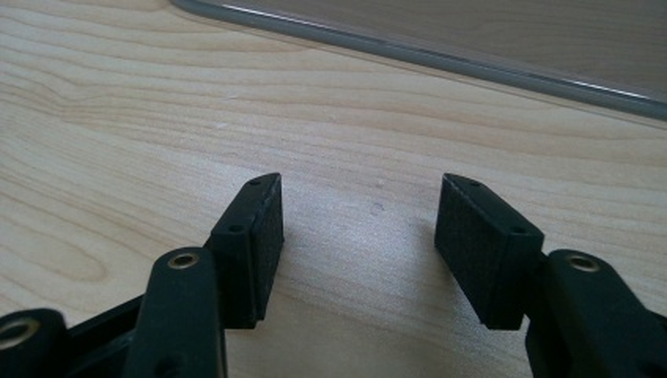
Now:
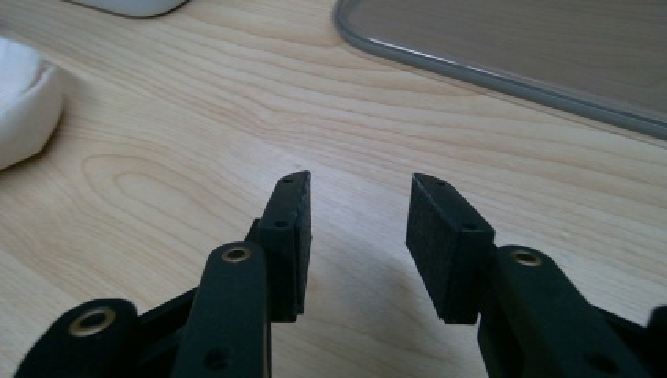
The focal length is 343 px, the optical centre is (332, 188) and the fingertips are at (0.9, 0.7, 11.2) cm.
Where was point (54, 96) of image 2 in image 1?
out of view
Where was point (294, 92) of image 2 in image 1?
[106, 62]
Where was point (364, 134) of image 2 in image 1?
[179, 101]
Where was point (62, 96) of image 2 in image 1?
out of view
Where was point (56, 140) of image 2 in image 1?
out of view
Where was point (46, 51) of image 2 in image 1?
out of view
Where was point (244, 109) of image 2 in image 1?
[42, 86]
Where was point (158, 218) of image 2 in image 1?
out of view
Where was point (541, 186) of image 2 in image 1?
[362, 136]
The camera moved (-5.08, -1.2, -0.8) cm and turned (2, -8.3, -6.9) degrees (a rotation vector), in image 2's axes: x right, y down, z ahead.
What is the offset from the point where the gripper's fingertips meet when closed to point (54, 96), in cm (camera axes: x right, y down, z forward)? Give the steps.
Match in image 1: out of view, so can't triangulate
Estimated depth ≈ 16.4 cm
Right of the camera ≈ -13.5 cm
Down from the camera ≈ -4.4 cm
Offset = (right, down, depth) − fingertips = (-13.5, -4.4, 16.4) − (0.9, 0.7, 11.2) = (-14.4, -5.1, 5.2) cm
If I closed now, would that point be between the fingertips? no
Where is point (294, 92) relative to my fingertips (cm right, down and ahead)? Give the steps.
Match in image 1: (106, 62)
Lens distortion: small
With the camera's turn undone = (106, 62) rotated by (-2, 8.3, 6.9) degrees = (188, 63)
Shift in x = 188 − 294 = -106 px
Pixels from centre = 188 − 332 = -144 px
Depth = (focal length × move right − pixels from centre × move ahead) ÷ shift = (343 × (-5.08) − (-144) × (-0.8)) ÷ (-106) = (-1742.44 − 115.2) ÷ (-106) = -1857.64 ÷ (-106) = 17.5 cm
Right of the camera = (x − centre x) × depth ÷ focal length = (294 − 332) × 17.5 ÷ 343 = -1.9 cm
Down from the camera = (y − centre y) × depth ÷ focal length = (92 − 188) × 17.5 ÷ 343 = -4.9 cm
Offset = (right, down, depth) − fingertips = (-1.9, -4.9, 17.5) − (0.9, 0.7, 11.2) = (-2.8, -5.6, 6.3) cm
If I closed now, would that point be between the fingertips? no
